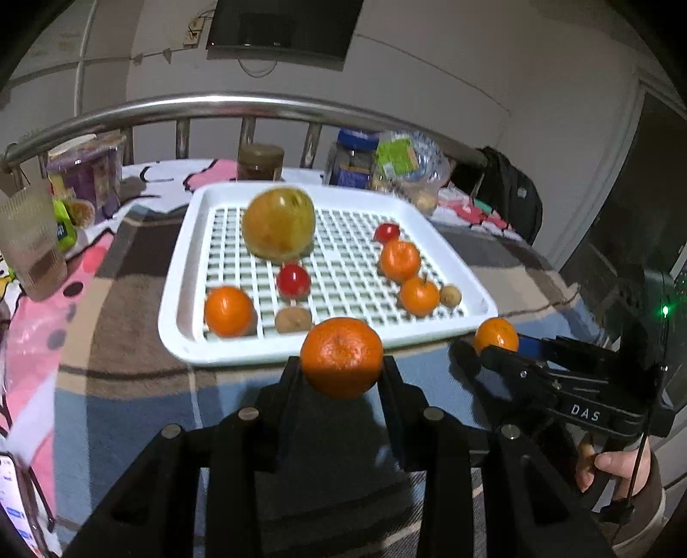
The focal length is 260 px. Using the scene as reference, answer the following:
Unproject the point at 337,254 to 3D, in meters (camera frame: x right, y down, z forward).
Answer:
(-0.002, -0.045, 0.288)

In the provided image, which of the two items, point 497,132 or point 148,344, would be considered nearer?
point 148,344

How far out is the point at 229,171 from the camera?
41.1 cm

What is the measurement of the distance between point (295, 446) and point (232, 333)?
0.280 ft

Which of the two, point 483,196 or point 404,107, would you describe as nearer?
point 483,196

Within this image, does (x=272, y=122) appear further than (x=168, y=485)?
Yes

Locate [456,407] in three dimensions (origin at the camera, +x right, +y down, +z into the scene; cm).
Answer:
(10.1, 9.7, 19.8)

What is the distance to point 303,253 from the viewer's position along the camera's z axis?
273 millimetres

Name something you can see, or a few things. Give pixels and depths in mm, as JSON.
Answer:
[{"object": "plaid cloth", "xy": [129, 386], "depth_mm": 135}, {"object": "tray stand jars", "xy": [261, 162], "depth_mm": 335}, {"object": "mandarin", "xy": [341, 359], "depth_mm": 105}, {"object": "white slotted tray", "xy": [258, 350], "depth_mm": 154}, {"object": "yellow pear", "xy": [278, 223], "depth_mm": 213}, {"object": "metal rail", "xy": [215, 105], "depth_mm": 372}]

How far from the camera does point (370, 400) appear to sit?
0.615ft

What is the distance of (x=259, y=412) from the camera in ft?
0.243

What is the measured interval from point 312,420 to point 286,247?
146 millimetres

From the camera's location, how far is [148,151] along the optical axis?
1.069 meters

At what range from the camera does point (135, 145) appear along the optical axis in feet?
3.291

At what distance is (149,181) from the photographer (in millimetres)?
337

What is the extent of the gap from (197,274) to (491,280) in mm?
397

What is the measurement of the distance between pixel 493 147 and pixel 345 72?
1.347 meters

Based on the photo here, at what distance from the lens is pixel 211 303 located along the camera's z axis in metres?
0.162
